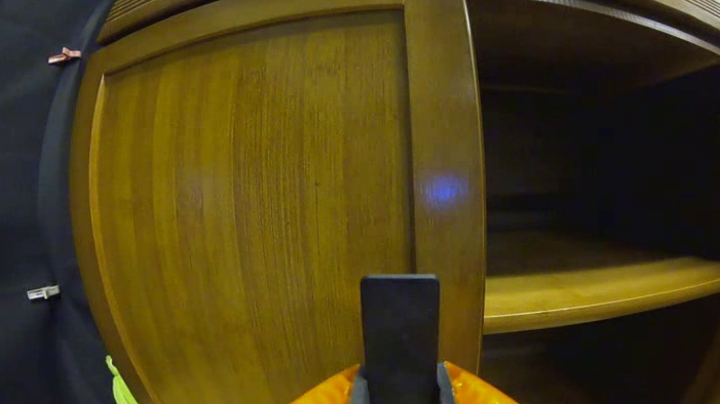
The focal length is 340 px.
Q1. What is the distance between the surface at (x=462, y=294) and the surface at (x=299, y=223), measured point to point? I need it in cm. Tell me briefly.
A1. Measured point to point, the surface at (x=462, y=294) and the surface at (x=299, y=223) are 9.3 centimeters apart.

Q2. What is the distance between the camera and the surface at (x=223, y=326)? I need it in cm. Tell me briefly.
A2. In camera coordinates, the surface at (x=223, y=326) has a depth of 17.3 centimeters.

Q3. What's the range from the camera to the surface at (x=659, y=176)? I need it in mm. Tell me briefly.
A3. The surface at (x=659, y=176) lies at roughly 274 millimeters from the camera.

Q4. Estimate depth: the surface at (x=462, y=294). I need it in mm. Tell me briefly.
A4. The distance between the lens and the surface at (x=462, y=294) is 154 millimeters.

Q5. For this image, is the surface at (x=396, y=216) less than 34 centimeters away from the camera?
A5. yes

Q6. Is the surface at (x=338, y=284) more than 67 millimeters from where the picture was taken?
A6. yes

